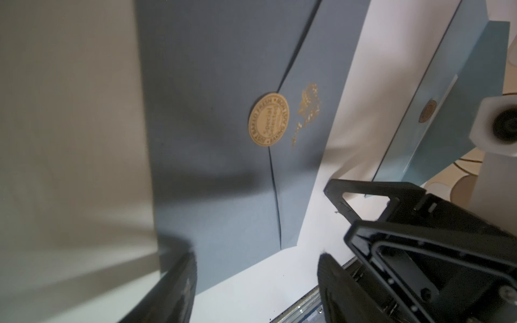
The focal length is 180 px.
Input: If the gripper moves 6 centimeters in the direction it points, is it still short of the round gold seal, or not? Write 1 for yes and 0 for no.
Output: 0
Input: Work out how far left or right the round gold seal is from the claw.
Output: Maybe 0.5 centimeters to the right.
